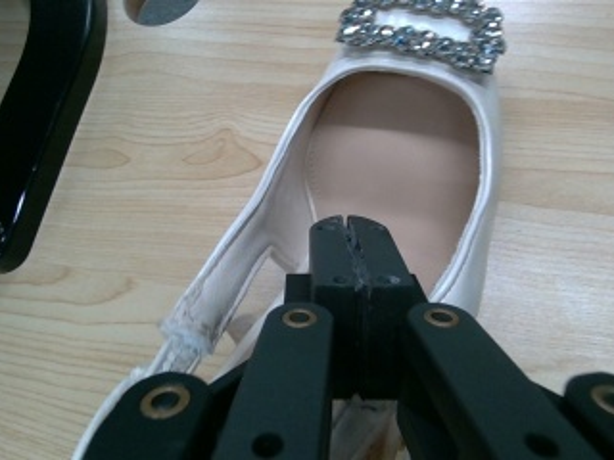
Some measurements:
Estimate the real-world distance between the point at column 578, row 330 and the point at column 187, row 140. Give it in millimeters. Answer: ~180 mm
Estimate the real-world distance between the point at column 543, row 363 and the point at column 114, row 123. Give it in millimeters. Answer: ~218 mm
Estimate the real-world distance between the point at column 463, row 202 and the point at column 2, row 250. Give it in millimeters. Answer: ~201 mm
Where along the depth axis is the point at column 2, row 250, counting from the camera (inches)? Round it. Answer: Maybe 7 in.
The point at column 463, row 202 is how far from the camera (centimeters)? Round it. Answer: Its depth is about 16 cm.
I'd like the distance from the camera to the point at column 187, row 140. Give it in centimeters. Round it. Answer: Maybe 20 cm.
